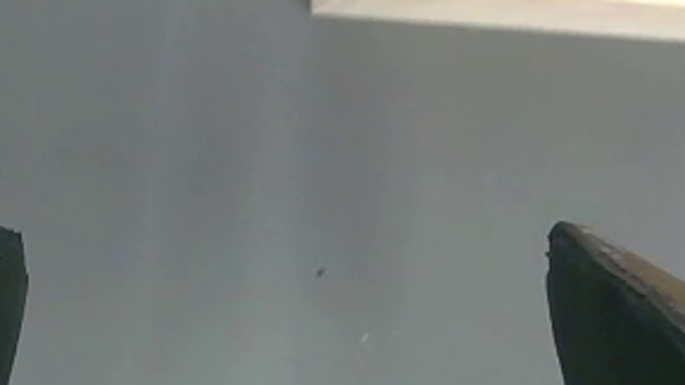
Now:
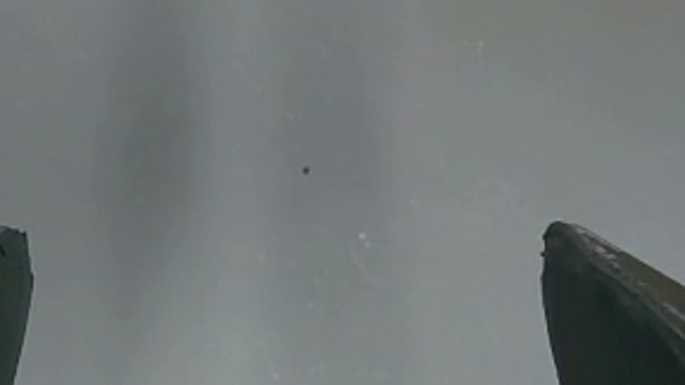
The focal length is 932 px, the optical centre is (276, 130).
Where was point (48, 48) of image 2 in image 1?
[116, 150]
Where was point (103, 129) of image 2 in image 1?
[157, 228]
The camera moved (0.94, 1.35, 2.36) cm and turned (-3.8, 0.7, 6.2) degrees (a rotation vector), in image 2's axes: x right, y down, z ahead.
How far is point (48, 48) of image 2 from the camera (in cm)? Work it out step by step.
In image 1: (116, 150)
Lens distortion: small
With the camera's turn undone = (116, 150) rotated by (3.8, -0.7, -6.2) degrees = (104, 106)
Shift in y = 106 - 48 = 58 px
Pixels from centre = 106 - 130 = -24 px
Depth = (focal length · move down - pixels from centre · move ahead) / shift = (932 · 1.35 - (-24) · 2.36) / 58 = (1258.2 - (-56.64)) / 58 = 1314.84 / 58 = 22.7 cm
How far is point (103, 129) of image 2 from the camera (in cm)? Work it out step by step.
In image 1: (157, 228)
Lens distortion: small
With the camera's turn undone = (157, 228) rotated by (3.8, -0.7, -6.2) degrees = (154, 179)
Shift in x = 154 - 103 = 51 px
Pixels from centre = 154 - 276 = -122 px
Depth = (focal length · move right - pixels from centre · move ahead) / shift = (932 · 0.94 - (-122) · 2.36) / 51 = (876.08 - (-287.92)) / 51 = 1164 / 51 = 22.8 cm
